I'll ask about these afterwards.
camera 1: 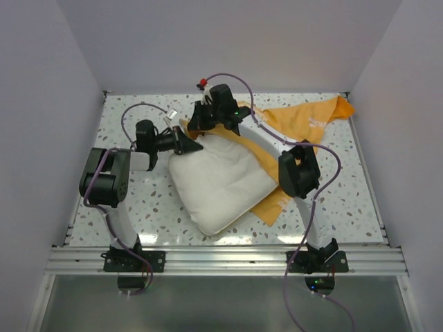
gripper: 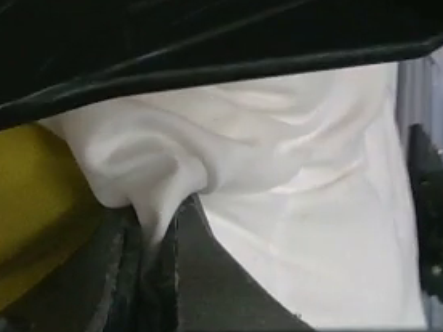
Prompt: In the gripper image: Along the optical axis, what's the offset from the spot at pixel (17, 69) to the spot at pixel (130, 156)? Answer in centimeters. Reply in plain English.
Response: The spot at pixel (130, 156) is farther by 5.8 centimetres.

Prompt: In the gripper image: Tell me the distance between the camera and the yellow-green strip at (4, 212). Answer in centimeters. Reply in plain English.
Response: That's 12.1 centimetres.

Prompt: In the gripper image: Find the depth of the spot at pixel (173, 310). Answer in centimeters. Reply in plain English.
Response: 8.0 centimetres from the camera.

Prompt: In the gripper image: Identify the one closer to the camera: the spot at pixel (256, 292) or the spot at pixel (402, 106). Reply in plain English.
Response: It looks like the spot at pixel (256, 292) is nearer.

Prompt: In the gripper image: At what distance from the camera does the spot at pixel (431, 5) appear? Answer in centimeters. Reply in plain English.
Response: The camera is 9.1 centimetres from the spot at pixel (431, 5).

